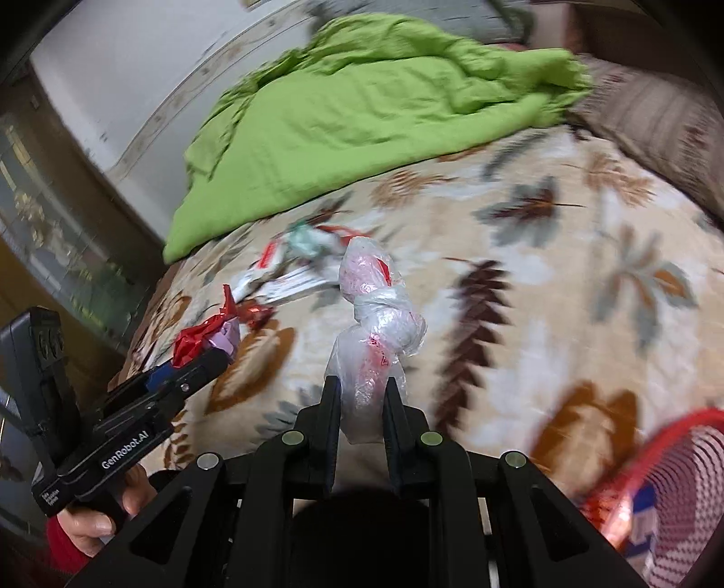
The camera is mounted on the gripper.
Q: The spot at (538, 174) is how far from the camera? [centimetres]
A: Somewhere near 31.7 centimetres.
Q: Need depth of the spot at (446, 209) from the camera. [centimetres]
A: It's about 34.7 centimetres away.
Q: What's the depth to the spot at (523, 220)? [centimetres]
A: About 28.1 centimetres.
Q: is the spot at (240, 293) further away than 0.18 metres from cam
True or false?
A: true
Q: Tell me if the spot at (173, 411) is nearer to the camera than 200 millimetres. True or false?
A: true
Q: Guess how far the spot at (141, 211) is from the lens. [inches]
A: Its depth is about 38.5 inches.
